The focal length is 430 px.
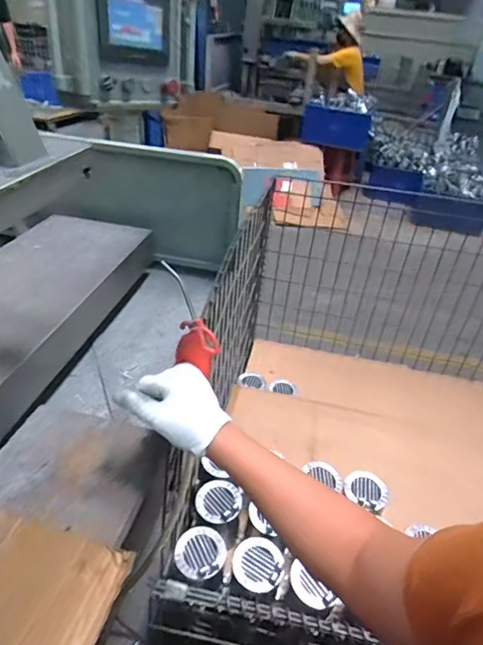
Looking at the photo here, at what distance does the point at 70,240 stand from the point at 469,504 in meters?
1.139

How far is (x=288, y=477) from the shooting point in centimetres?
46.1

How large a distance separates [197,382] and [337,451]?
0.713 m

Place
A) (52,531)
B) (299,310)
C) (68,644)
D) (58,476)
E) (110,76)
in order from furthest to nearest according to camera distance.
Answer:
1. (299,310)
2. (110,76)
3. (58,476)
4. (52,531)
5. (68,644)

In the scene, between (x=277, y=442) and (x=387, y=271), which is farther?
(x=387, y=271)

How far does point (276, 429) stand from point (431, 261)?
2.334 feet

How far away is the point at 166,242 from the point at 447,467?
0.919 m

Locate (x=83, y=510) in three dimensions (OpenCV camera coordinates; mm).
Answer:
(-183, 217, 497)

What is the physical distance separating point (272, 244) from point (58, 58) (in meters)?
0.782

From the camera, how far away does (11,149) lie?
17.59 inches

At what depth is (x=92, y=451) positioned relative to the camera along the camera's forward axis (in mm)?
560

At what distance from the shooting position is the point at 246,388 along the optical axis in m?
1.207

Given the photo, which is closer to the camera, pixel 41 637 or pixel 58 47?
pixel 41 637

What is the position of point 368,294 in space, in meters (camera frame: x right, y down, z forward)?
(0.431, -0.094, 1.462)

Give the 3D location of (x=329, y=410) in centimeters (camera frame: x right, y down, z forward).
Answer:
(23.5, 23.4, 115.0)

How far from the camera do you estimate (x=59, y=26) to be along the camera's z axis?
78.9cm

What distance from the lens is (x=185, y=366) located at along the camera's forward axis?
21.37 inches

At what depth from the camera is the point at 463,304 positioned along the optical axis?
1412 millimetres

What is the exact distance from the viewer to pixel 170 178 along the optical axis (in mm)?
946

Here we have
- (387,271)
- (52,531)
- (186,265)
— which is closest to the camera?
(52,531)

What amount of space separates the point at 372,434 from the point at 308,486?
752 mm

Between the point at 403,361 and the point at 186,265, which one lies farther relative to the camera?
the point at 403,361

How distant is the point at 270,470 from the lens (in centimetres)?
46.5
